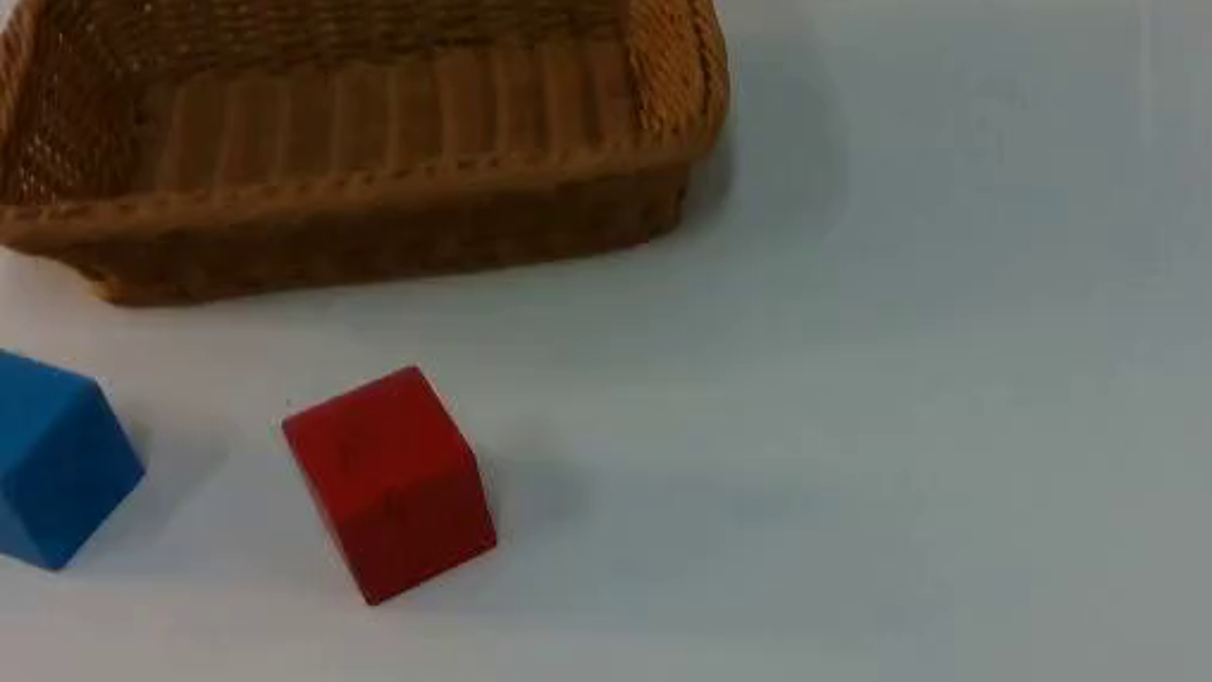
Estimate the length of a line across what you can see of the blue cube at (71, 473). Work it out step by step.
True span ≈ 6.5 cm
Endpoints: (71, 373), (71, 559)
Span in the image = 559 − 373 = 186 px
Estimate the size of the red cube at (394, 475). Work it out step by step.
True span ≈ 6.7 cm
Endpoints: (354, 391), (439, 570)
Span in the image = √((439 − 354)² + (570 − 391)²) = 198 px
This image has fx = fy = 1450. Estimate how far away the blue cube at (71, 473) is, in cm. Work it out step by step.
Depth = focal length × true span ÷ span in the image = 1450 × 6.5 ÷ 186 = 50.7 cm
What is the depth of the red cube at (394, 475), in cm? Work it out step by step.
Depth = focal length × true span ÷ span in the image = 1450 × 6.7 ÷ 198 = 49.1 cm
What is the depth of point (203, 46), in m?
0.671
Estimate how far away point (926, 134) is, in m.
0.650
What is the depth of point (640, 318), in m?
0.579
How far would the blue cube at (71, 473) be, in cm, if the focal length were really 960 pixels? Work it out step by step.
Depth = focal length × true span ÷ span in the image = 960 × 6.5 ÷ 186 = 33.5 cm
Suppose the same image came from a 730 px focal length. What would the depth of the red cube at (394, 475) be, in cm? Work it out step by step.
Depth = focal length × true span ÷ span in the image = 730 × 6.7 ÷ 198 = 24.7 cm
